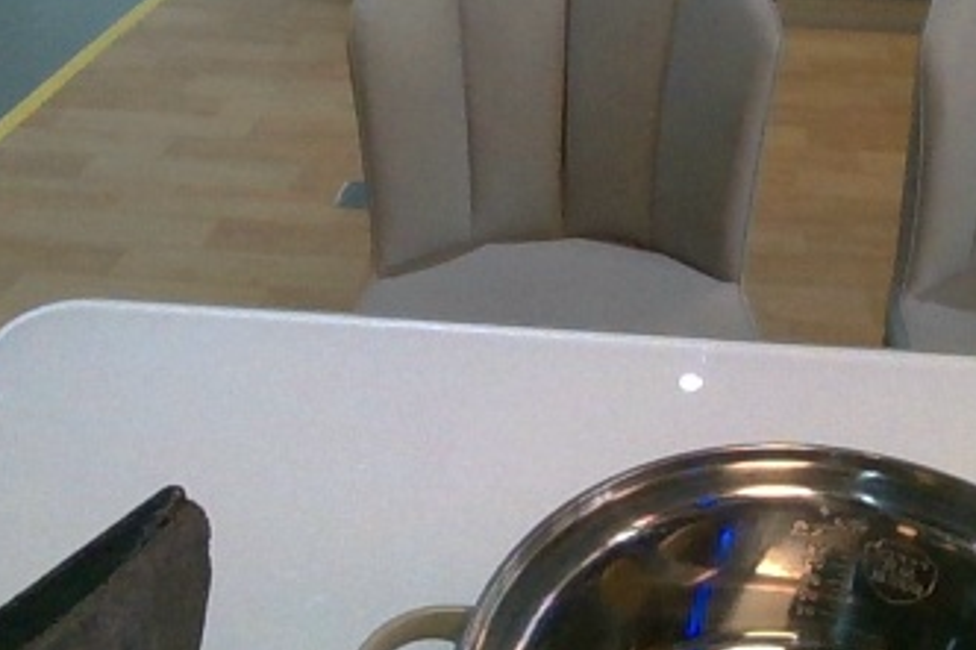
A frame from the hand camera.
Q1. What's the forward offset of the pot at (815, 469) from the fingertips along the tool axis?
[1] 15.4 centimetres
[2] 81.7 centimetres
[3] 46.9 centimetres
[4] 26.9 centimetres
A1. 4

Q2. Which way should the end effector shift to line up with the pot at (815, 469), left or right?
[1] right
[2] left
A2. 1

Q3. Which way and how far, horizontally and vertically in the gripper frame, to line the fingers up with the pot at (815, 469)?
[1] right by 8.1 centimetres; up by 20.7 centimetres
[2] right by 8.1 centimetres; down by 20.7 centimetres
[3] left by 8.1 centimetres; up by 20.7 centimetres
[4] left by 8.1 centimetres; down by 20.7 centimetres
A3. 2

